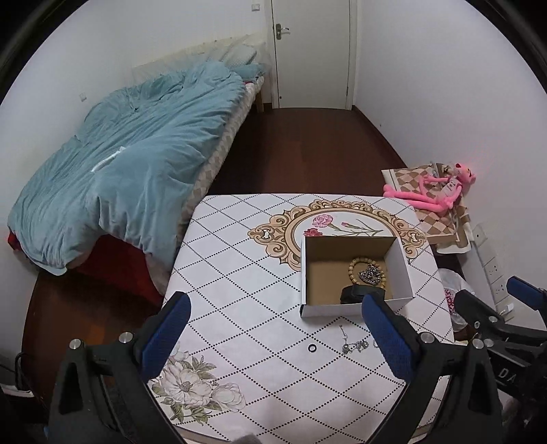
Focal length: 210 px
Query: Is the surface at (347, 106) in excess of 60 inches from the lens? (Y/N)
Result: Y.
Query: Please report the distance between the lens and the surface at (162, 346).
Result: 2.9 inches.
Query: Give me the depth of the surface at (172, 390).
Result: 9.7 inches.
Query: Give the 3D distance separating the surface at (387, 386) and the surface at (162, 346).
Result: 13.7 inches.
Query: checking depth order, the surface at (263, 227) or the surface at (387, 386) nearer the camera?
Result: The surface at (387, 386).
Query: At what distance from the camera does the surface at (368, 391) appear?
Result: 9.3 inches.
